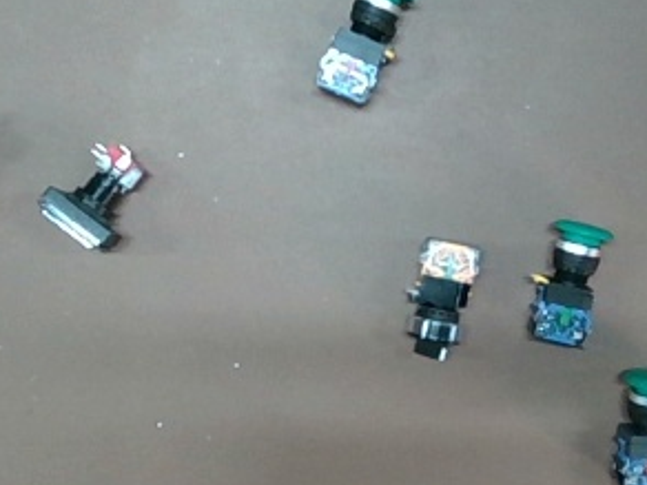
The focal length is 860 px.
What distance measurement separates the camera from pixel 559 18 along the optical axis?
1.860ft

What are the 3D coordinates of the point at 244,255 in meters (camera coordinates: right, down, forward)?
(-0.053, 0.009, 0.583)

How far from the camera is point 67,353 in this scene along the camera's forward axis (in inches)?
23.32

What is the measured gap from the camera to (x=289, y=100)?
57.6 centimetres

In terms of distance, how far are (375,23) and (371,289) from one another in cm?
17.5

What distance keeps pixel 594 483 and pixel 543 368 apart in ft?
0.29

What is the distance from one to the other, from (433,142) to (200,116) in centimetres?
15.7

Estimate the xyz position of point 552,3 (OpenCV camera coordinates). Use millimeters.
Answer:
(152, -158, 566)

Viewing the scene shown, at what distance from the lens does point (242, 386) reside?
0.59 m

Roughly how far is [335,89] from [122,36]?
149 millimetres

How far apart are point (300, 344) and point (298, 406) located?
0.04 metres

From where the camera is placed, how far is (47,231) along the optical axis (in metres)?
0.59

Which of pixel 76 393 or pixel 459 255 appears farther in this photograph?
pixel 76 393

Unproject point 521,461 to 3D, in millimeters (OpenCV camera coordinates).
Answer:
(137, 152, 587)

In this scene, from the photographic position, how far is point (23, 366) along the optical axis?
0.59m

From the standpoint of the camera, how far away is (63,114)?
0.58m

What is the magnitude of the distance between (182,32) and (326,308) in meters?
0.21

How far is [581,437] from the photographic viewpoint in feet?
1.92

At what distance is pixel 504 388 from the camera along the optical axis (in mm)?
584
